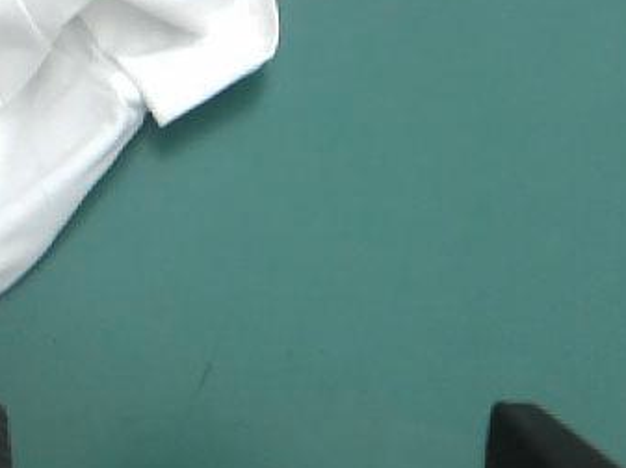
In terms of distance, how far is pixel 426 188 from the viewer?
1.414ft

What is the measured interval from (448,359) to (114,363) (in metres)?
0.146

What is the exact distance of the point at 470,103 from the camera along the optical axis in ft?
1.463

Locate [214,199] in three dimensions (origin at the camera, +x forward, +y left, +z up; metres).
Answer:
(0.413, 0.045, 0.016)

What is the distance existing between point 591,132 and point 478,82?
0.058 meters

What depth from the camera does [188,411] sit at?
38.7 cm

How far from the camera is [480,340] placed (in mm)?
416

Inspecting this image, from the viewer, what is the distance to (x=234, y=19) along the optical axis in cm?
41.6

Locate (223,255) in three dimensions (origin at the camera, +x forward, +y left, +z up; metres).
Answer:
(0.407, 0.040, -0.010)

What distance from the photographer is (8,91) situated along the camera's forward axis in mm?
405

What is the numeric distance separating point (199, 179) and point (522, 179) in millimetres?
151

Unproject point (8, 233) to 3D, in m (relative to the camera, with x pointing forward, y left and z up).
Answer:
(0.390, 0.133, 0.000)

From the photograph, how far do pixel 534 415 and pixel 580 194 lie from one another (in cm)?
34.1

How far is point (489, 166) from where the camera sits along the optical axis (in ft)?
1.439

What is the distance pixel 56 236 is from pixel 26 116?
2.25 inches

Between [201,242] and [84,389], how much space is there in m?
0.082

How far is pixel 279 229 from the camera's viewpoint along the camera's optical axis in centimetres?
41.4

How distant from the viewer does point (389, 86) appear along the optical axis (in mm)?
442
